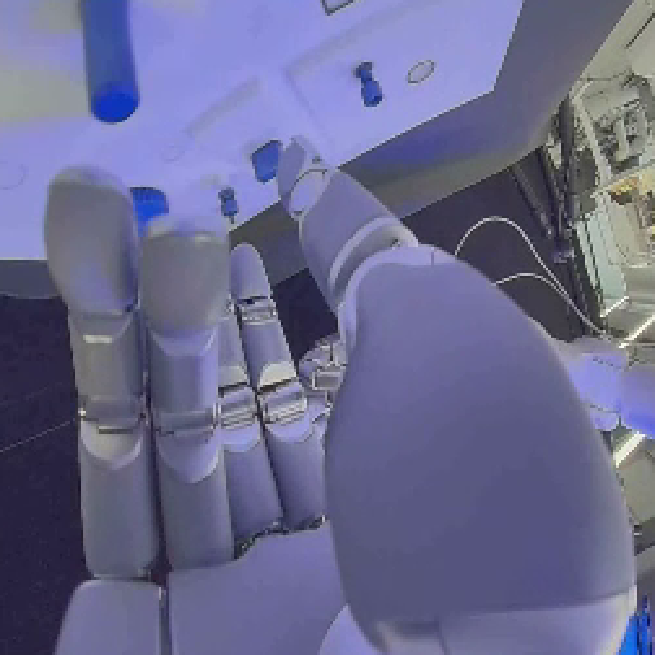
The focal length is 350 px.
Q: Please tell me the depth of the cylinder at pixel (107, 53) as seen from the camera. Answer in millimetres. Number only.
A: 82
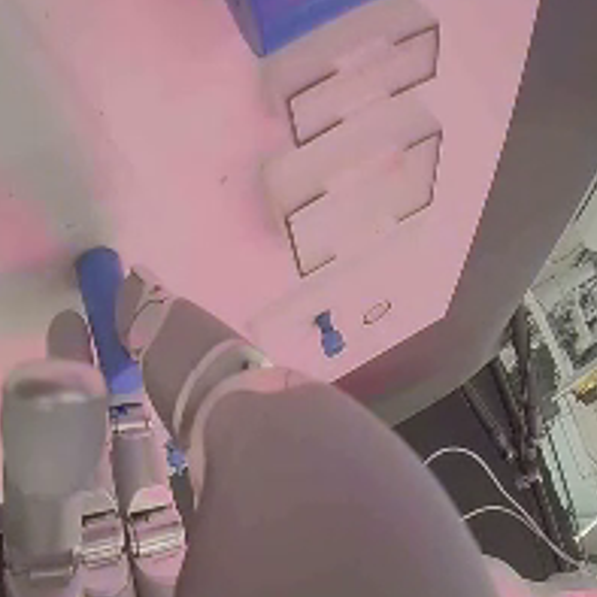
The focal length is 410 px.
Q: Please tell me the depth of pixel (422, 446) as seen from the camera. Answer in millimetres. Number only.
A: 765
